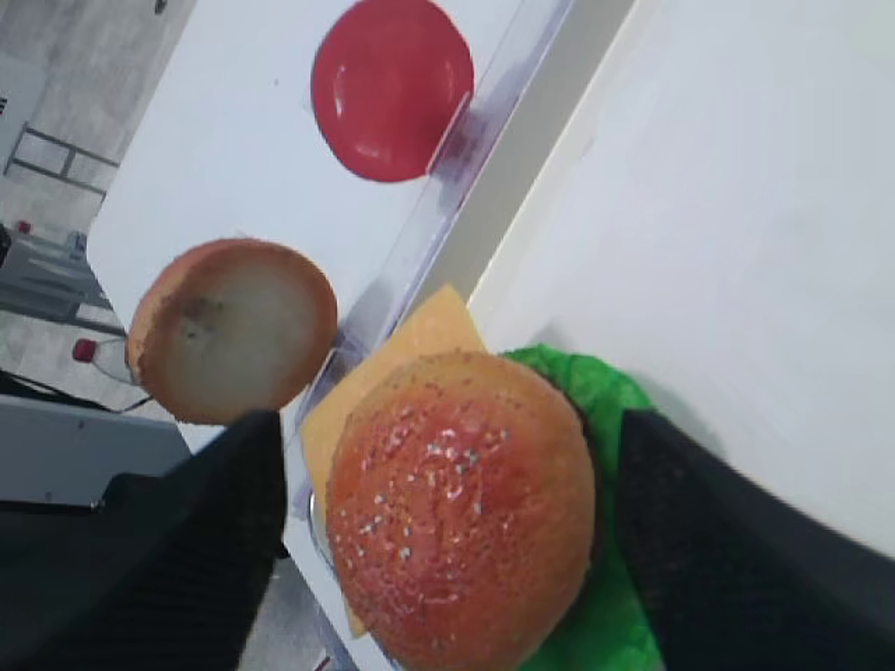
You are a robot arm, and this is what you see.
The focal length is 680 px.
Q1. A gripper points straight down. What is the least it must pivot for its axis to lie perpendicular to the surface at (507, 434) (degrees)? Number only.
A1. 42

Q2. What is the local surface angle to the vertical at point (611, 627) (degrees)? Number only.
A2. 85

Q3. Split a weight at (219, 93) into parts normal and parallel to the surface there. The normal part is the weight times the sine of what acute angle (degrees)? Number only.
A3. 90

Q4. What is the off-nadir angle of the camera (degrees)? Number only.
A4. 44

